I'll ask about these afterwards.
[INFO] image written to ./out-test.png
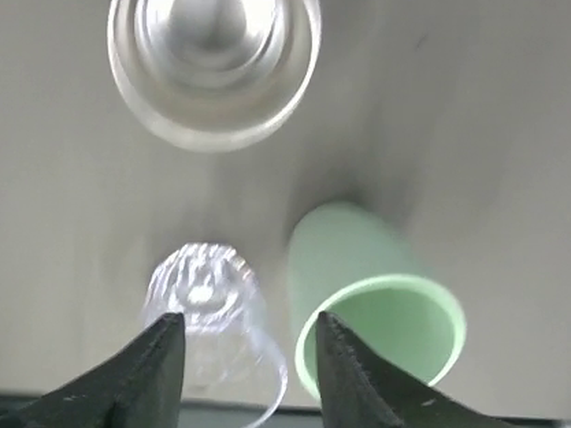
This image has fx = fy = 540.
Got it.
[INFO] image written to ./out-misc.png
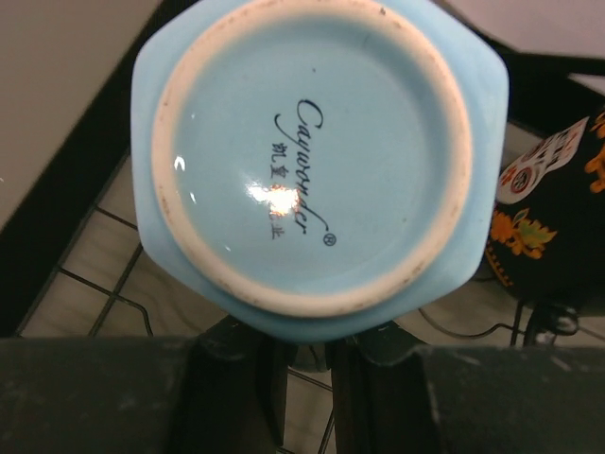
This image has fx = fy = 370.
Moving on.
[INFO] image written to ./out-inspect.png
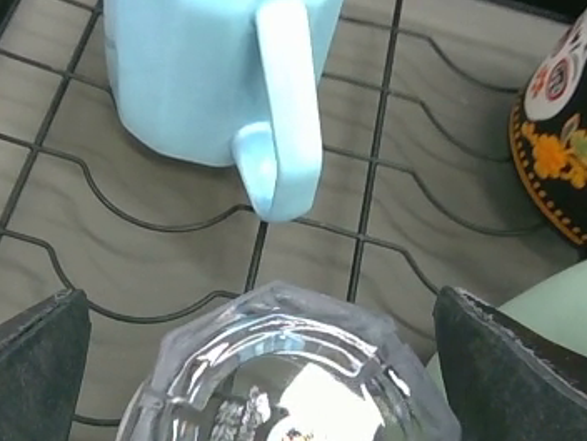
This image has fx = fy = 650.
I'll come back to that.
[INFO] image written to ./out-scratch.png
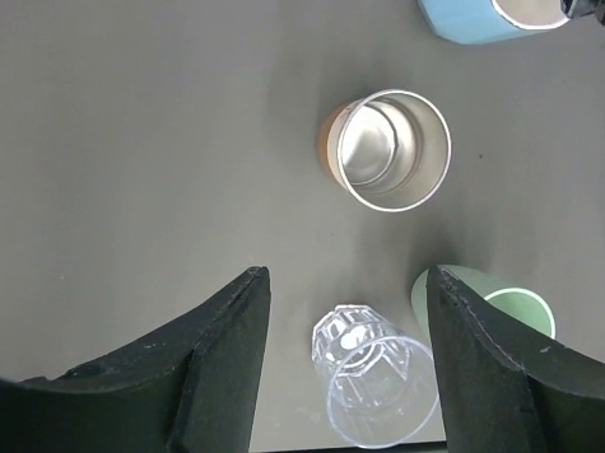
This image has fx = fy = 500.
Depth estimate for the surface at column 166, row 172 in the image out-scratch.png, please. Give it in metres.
about 0.367 m
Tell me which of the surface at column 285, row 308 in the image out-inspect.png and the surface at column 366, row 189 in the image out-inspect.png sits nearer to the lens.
the surface at column 285, row 308 in the image out-inspect.png
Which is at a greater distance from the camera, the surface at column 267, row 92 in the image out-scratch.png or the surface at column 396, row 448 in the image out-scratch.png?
the surface at column 396, row 448 in the image out-scratch.png
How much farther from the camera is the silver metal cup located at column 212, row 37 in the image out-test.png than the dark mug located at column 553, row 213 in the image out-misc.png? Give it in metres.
0.098 m
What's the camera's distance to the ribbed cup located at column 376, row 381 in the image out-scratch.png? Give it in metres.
about 0.423 m
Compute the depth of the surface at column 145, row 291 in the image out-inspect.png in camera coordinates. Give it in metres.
about 0.232 m
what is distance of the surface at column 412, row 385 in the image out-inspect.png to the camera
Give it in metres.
about 0.139 m
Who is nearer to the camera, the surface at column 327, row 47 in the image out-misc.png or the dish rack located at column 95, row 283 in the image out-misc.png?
the surface at column 327, row 47 in the image out-misc.png
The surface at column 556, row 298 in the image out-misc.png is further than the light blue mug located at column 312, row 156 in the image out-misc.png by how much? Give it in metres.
about 0.127 m
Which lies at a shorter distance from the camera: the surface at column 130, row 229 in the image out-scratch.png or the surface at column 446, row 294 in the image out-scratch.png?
the surface at column 446, row 294 in the image out-scratch.png
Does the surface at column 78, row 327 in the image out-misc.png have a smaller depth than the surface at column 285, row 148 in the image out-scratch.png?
yes
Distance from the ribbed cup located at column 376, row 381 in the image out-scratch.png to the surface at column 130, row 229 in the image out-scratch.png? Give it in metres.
about 0.234 m
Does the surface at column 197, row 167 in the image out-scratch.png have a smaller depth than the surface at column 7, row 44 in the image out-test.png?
no
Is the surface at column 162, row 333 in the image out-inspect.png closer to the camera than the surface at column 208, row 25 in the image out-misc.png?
no
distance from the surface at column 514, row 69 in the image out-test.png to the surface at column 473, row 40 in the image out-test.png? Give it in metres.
about 0.031 m
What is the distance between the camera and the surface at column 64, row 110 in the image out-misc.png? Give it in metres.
about 0.229 m
